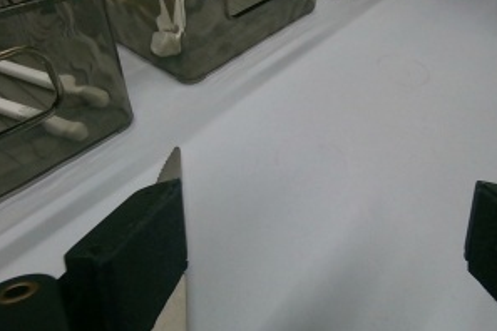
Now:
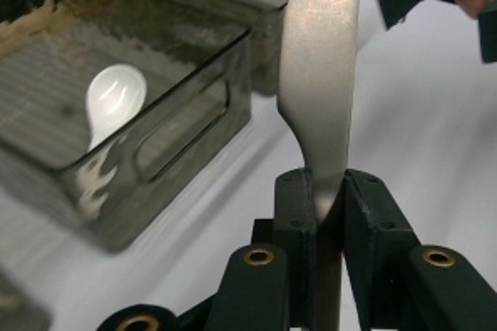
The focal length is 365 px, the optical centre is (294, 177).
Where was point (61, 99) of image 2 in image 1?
out of view
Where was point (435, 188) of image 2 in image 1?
[485, 85]
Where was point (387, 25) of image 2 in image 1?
out of view
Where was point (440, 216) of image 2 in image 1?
[489, 106]
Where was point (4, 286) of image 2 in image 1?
[112, 49]
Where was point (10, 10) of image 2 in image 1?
out of view
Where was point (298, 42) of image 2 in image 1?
out of view
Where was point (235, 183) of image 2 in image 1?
[298, 52]
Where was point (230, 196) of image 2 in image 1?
[293, 61]
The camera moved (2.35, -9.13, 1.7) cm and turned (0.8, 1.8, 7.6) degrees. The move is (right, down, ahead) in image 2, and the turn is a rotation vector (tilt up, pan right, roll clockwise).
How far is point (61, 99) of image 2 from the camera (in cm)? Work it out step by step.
Same point in image 1: out of view, so can't triangulate
Depth by eye ≈ 29.7 cm
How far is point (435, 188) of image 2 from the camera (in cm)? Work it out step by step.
Same point in image 1: (485, 85)
Lens distortion: small
Without the rotation = (485, 85) rotated by (-0.8, -1.8, -7.6) degrees = (457, 69)
Disparity in y = 69 − 188 = -119 px
Pixels from centre = 69 − 177 = -108 px
Depth = (focal length × move down − pixels from centre × move ahead) / disparity = (365 × (-9.13) − (-108) × 1.7) / (-119) = (-3332.45 − (-183.6)) / (-119) = -3148.85 / (-119) = 26.5 cm
